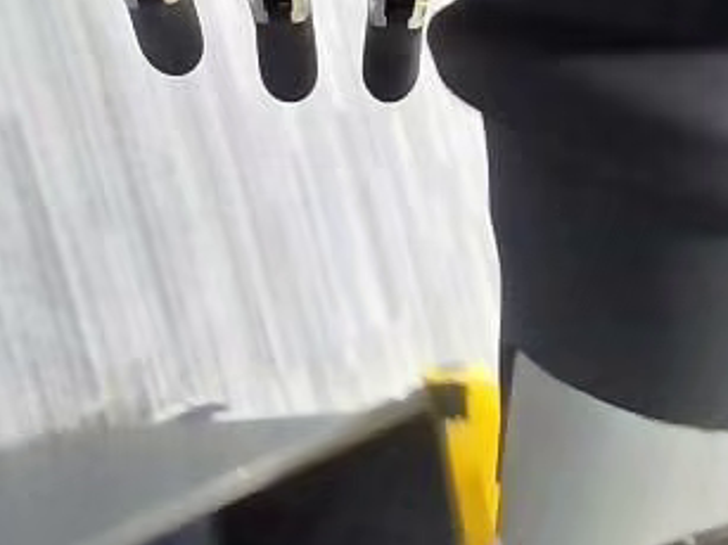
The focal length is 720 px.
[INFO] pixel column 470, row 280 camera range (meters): 1.127
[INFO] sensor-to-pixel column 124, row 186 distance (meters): 0.719
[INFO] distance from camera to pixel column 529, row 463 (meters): 0.096
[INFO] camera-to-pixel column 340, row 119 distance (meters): 0.948
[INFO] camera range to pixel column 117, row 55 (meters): 0.723
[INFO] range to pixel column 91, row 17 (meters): 0.705
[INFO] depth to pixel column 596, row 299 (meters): 0.080
